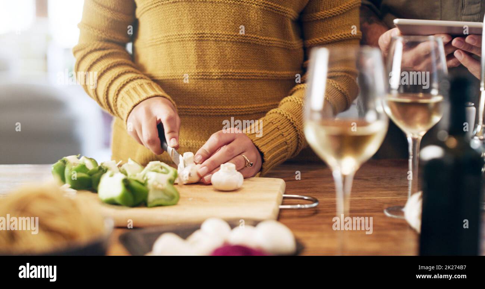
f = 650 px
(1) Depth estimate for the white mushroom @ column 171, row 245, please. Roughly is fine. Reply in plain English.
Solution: Looks like 25 in.
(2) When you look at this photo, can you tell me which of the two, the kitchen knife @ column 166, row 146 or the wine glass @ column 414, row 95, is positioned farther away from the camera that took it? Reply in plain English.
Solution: The kitchen knife, I'd say.
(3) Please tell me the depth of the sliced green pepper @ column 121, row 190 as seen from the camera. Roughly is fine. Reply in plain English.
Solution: Depth: 32 in.
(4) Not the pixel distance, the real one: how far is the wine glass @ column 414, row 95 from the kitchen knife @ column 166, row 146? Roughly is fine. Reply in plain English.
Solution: Straight line: 17 in.
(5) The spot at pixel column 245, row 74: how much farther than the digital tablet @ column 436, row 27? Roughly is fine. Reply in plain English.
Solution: That's about 12 in.
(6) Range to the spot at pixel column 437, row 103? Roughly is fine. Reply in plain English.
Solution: Looks like 30 in.
